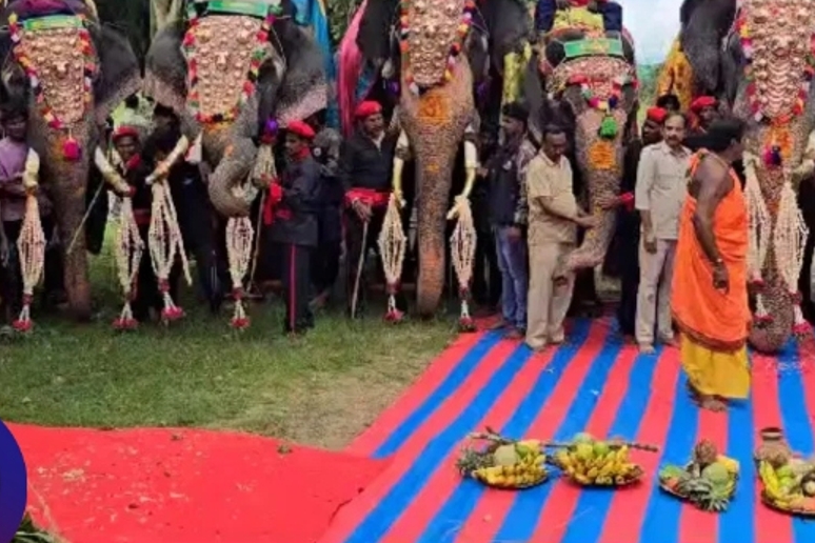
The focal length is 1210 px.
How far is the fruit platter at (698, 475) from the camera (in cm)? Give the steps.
Edge pixels: (661, 468), (730, 500)
Actual span ≈ 28.4 cm
Apparent span = √((730 − 661)² + (500 − 468)²) = 76 px
Depth = focal length × actual span / apparent span = 1210 × 28.4 / 76 = 452.2 cm
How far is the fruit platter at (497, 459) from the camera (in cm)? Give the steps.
Edge pixels: (460, 452), (549, 472)
Actual span ≈ 34.7 cm
Apparent span = √((549 − 460)² + (472 − 452)²) = 91 px
Depth = focal length × actual span / apparent span = 1210 × 34.7 / 91 = 461.4 cm
